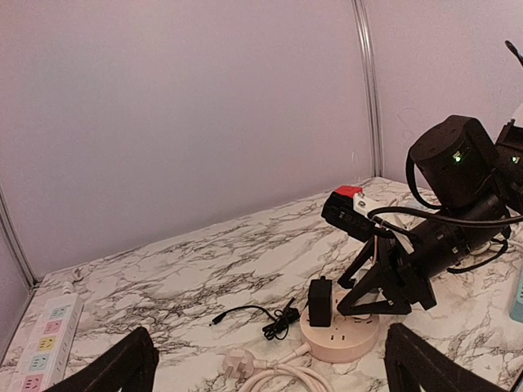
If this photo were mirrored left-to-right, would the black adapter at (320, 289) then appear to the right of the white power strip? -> no
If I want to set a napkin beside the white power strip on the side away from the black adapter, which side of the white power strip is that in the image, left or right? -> left
